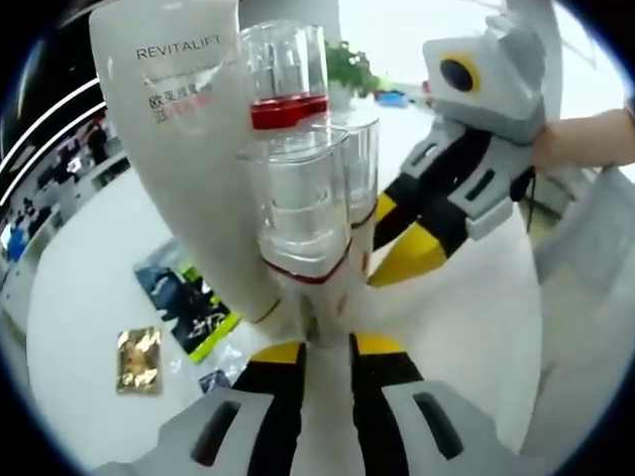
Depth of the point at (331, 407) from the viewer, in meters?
Around 0.096 m
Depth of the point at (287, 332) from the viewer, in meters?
Around 0.136 m
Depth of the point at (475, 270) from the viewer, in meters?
Around 0.155 m
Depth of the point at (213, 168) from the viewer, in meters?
Around 0.063 m
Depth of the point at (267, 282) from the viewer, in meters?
Around 0.105 m
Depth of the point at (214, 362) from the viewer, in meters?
Around 0.117 m
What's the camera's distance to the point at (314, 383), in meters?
Around 0.109 m
